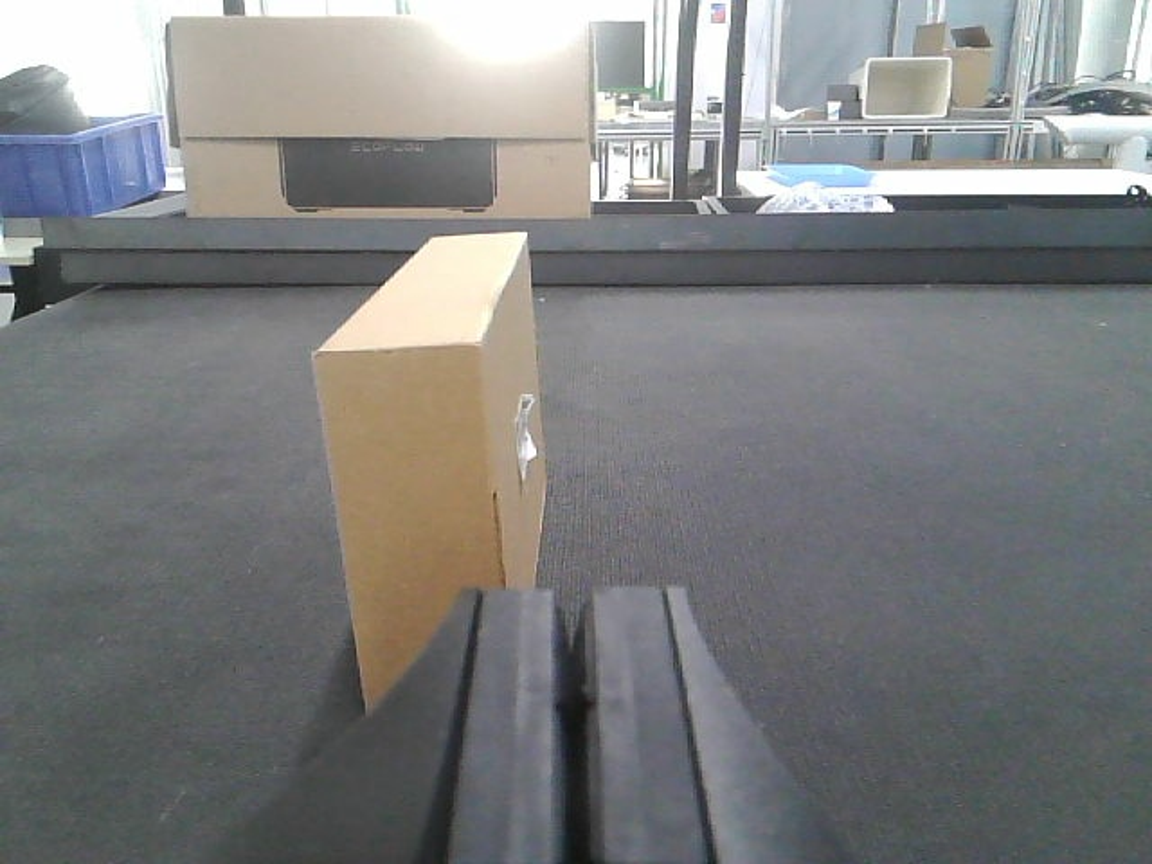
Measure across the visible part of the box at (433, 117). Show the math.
Physical size ≈ 45.7 cm
Opposite edges: (179, 117), (589, 117)
Apparent size = 589 - 179 = 410 px
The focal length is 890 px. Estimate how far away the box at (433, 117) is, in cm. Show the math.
Distance from the camera = focal length · physical size / apparent size = 890 · 45.7 / 410 = 99.2 cm
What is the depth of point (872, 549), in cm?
45.7
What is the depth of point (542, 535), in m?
0.475
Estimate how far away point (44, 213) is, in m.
1.564
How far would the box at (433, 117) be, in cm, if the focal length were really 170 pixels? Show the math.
Distance from the camera = focal length · physical size / apparent size = 170 · 45.7 / 410 = 18.9 cm
